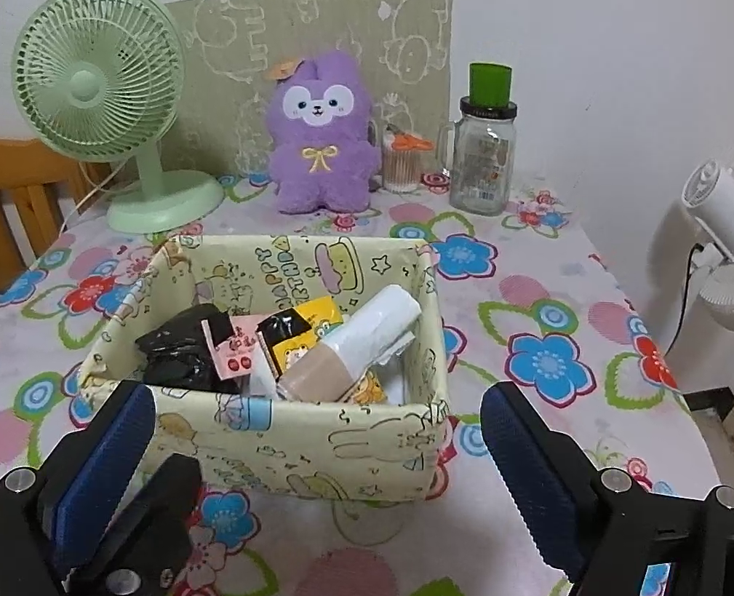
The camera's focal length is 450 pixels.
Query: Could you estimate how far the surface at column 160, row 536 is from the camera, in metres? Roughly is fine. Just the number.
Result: 0.08
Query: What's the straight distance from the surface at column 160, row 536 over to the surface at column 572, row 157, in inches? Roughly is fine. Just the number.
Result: 29
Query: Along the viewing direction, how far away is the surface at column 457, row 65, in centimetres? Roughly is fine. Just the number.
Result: 57
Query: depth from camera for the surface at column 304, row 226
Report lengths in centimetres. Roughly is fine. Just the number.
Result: 53
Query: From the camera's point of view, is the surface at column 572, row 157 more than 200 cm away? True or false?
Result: False
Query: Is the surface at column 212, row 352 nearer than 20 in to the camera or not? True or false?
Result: True
